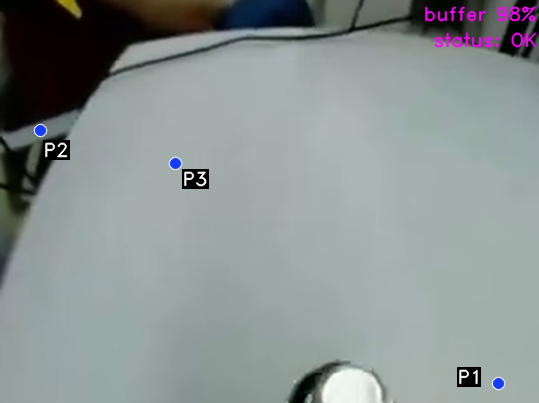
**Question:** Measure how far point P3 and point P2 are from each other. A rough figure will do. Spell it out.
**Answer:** forty-nine centimetres

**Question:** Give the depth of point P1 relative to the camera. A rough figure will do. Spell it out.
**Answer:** thirteen centimetres

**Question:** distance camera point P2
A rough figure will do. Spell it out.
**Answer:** fifty-six centimetres

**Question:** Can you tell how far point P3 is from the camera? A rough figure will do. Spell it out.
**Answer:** twenty-three centimetres

